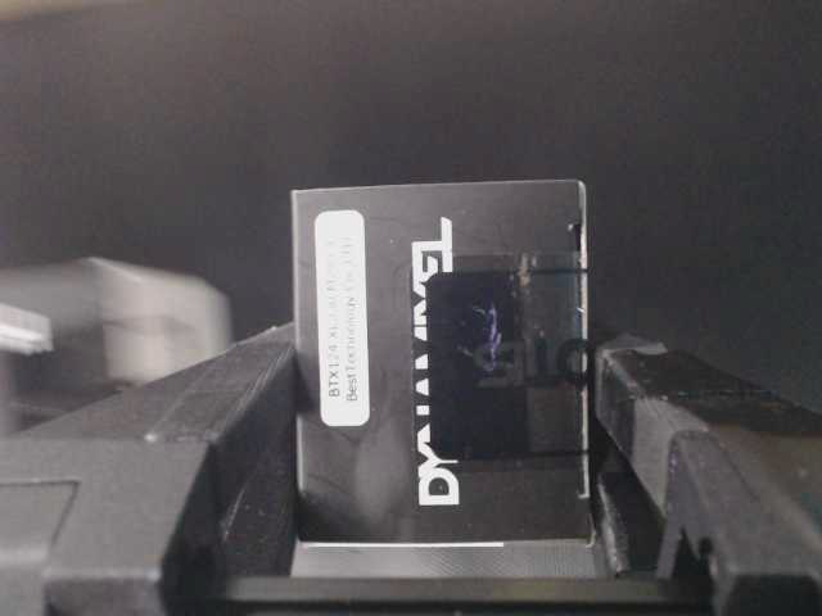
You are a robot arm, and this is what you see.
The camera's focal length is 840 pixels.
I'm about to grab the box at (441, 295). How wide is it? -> ~0.046 m
